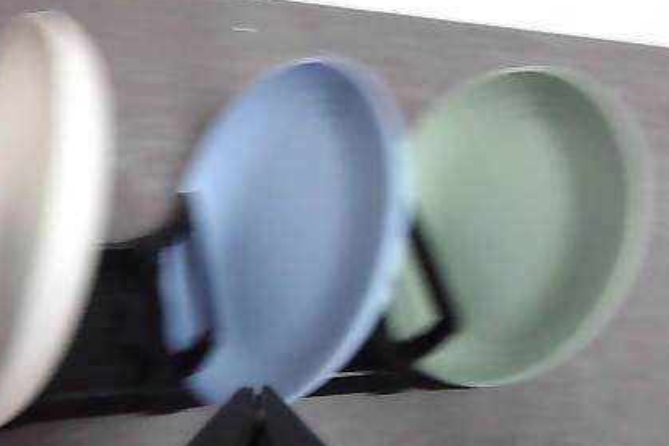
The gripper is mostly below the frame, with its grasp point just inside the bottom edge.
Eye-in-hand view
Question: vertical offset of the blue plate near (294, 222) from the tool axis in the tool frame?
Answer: For the arm to point straight at the blue plate near (294, 222), its up/down shift in the end effector's frame is 56 millimeters down.

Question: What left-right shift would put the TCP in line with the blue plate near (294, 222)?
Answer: Measured left/right from the fingertips, the blue plate near (294, 222) sits 23 millimeters to the right.

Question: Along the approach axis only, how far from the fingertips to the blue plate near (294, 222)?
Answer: The axial distance from the jaws to the blue plate near (294, 222) is 305 millimeters.

